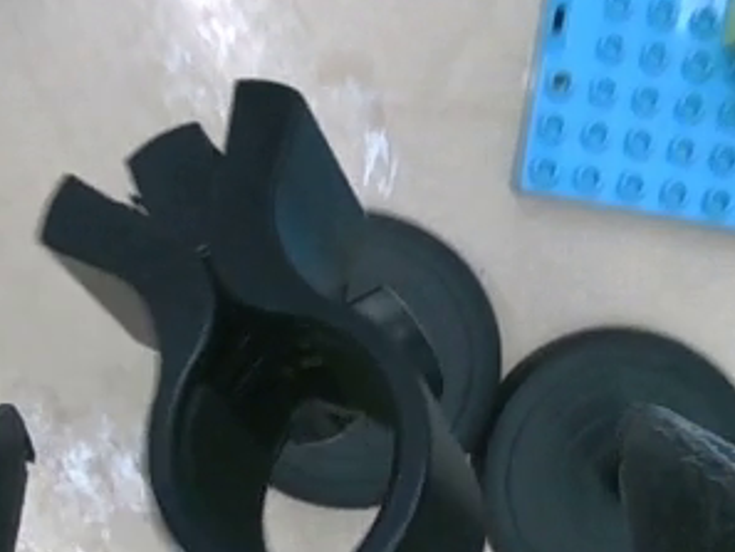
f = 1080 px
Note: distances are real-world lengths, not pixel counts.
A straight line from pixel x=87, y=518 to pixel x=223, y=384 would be 26 centimeters long.
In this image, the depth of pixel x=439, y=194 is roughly 41 centimeters.
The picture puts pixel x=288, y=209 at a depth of 18 centimeters.
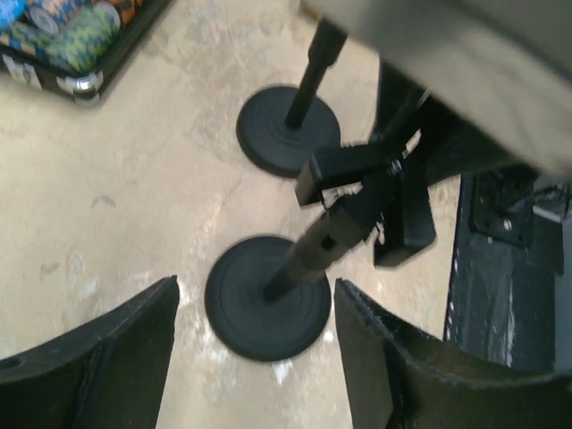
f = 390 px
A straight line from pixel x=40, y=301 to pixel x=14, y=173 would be 12 centimeters long.
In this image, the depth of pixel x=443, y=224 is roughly 41 centimeters.
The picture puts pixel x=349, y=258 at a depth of 37 centimeters.
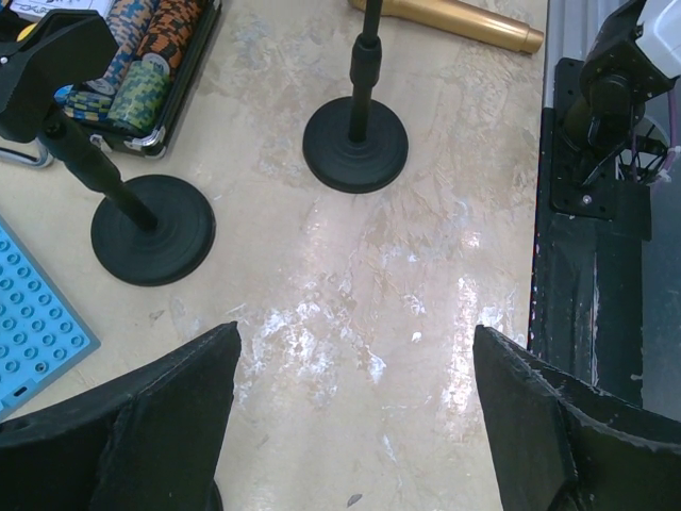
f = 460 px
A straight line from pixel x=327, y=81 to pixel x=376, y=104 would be 7 centimeters long.
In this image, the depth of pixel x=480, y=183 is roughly 48 centimeters.
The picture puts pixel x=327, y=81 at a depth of 51 centimeters.
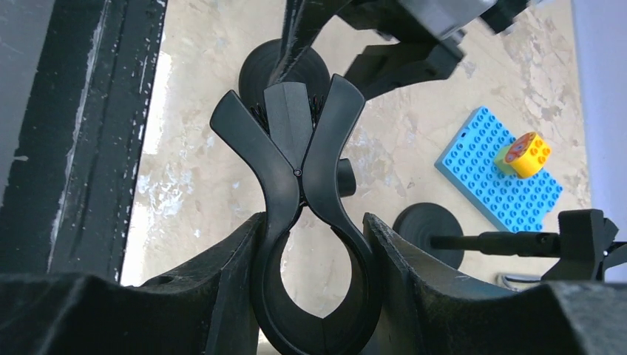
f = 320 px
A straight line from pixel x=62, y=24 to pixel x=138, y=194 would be 21 centimeters long.
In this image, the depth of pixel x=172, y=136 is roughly 38 centimeters.
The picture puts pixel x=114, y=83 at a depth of 36 centimeters.
